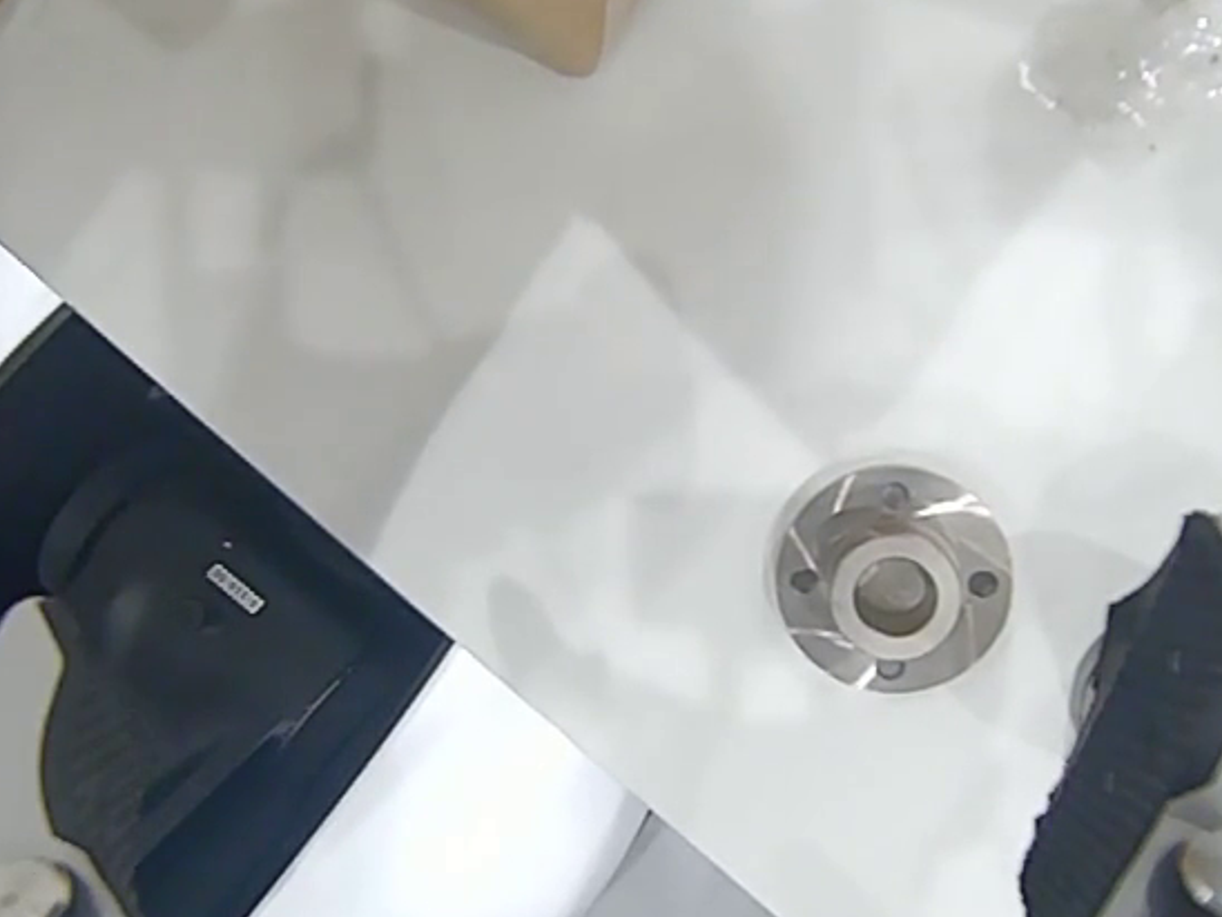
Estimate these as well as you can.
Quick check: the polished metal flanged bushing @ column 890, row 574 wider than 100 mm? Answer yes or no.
no
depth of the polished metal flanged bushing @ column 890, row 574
about 252 mm
